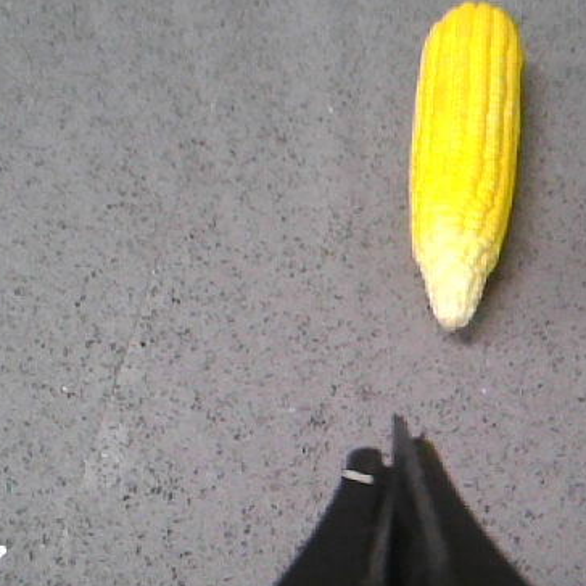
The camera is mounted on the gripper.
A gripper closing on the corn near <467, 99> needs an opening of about 4.5 centimetres.
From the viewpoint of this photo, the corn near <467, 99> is 35.5 centimetres away.
